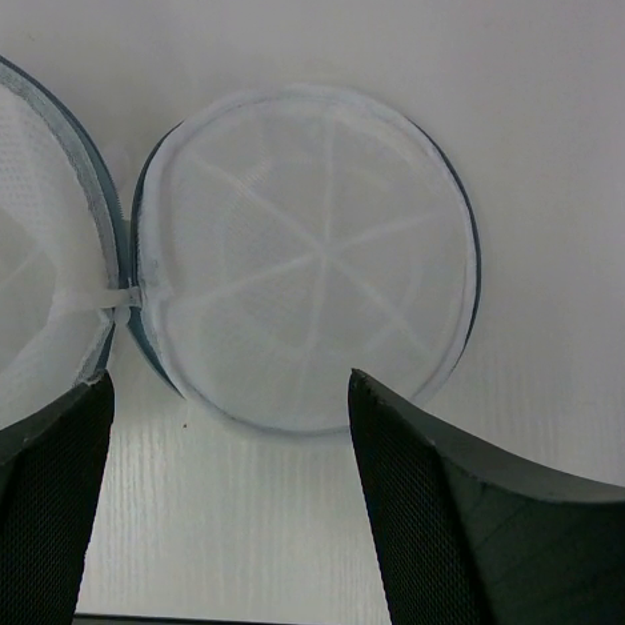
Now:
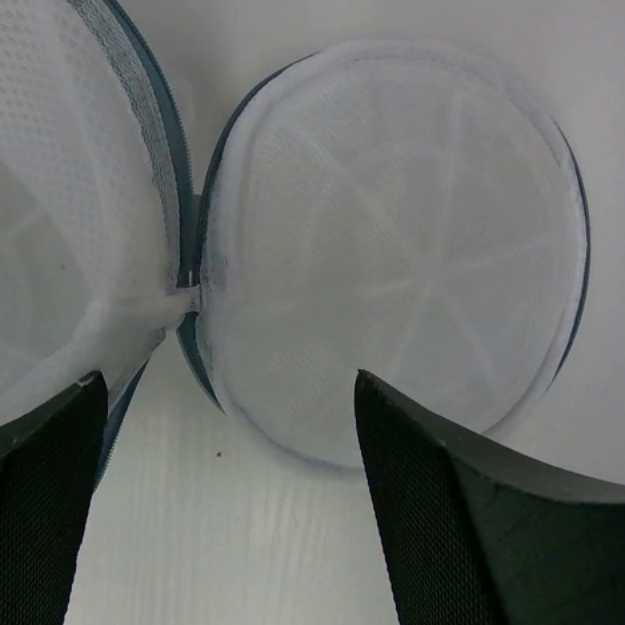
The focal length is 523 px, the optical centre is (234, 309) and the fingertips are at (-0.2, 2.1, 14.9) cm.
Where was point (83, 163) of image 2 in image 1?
[44, 204]
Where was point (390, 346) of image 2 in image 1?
[305, 314]
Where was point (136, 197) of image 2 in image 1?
[78, 223]
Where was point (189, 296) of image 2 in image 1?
[129, 293]
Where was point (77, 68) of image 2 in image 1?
[31, 139]
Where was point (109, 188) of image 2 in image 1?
[61, 219]
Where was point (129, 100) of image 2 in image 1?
[67, 156]
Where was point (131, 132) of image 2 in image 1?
[70, 177]
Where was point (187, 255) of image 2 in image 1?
[124, 265]
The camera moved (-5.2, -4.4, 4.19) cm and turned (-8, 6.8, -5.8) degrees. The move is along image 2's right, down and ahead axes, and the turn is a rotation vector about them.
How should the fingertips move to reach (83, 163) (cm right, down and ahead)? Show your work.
Match in image 1: (44, 204)
Lens distortion: small
Without the rotation = (44, 204) rotated by (8, -6.8, 5.8) degrees = (-23, 93)
Parallax in x = -23 - 83 = -106 px
Pixels from centre = -23 - 234 = -257 px
Depth = (focal length * move right - pixels from centre * move ahead) / parallax = (523 * (-5.2) - (-257) * 4.19) / (-106) = (-2719.6 - (-1076.83)) / (-106) = -1642.77 / (-106) = 15.5 cm
Right of the camera = (x - centre x) * depth / focal length = (83 - 234) * 15.5 / 523 = -4.5 cm
Down from the camera = (y - centre y) * depth / focal length = (163 - 309) * 15.5 / 523 = -4.3 cm
Offset = (right, down, depth) - fingertips = (-4.5, -4.3, 15.5) - (-0.2, 2.1, 14.9) = (-4.3, -6.4, 0.6) cm
Between the fingers? no
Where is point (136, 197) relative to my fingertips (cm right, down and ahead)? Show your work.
Match in image 1: (78, 223)
Lens distortion: small
Without the rotation = (78, 223) rotated by (8, -6.8, 5.8) degrees = (15, 120)
Parallax in x = 15 - 136 = -121 px
Pixels from centre = 15 - 234 = -219 px
Depth = (focal length * move right - pixels from centre * move ahead) / parallax = (523 * (-5.2) - (-219) * 4.19) / (-121) = (-2719.6 - (-917.61)) / (-121) = -1801.99 / (-121) = 14.9 cm
Right of the camera = (x - centre x) * depth / focal length = (136 - 234) * 14.9 / 523 = -2.8 cm
Down from the camera = (y - centre y) * depth / focal length = (197 - 309) * 14.9 / 523 = -3.2 cm
Offset = (right, down, depth) - fingertips = (-2.8, -3.2, 14.9) - (-0.2, 2.1, 14.9) = (-2.6, -5.3, 0.0) cm
Between the fingers? no
